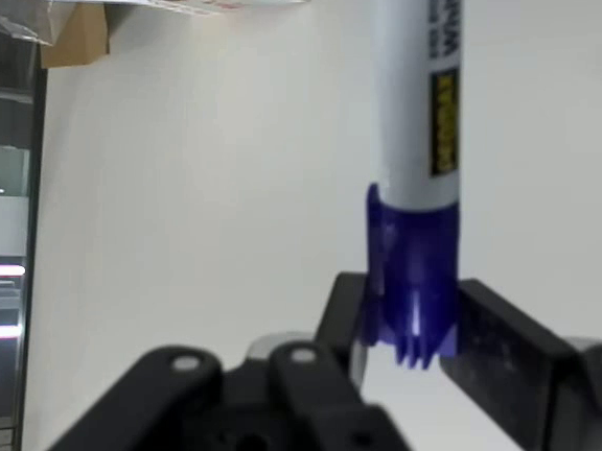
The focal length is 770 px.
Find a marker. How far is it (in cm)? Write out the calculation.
Pixel: (419, 51)
Opposite edges: (380, 108), (460, 109)
Span in the image = √((460 − 380)² + (109 − 108)²) = 80 px
Physical span ≈ 1.4 cm
Distance = focal length × physical span ÷ span in the image = 770 × 1.4 ÷ 80 = 13.5 cm
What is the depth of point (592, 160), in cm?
80.2
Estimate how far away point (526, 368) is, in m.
0.13
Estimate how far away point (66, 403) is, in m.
2.36
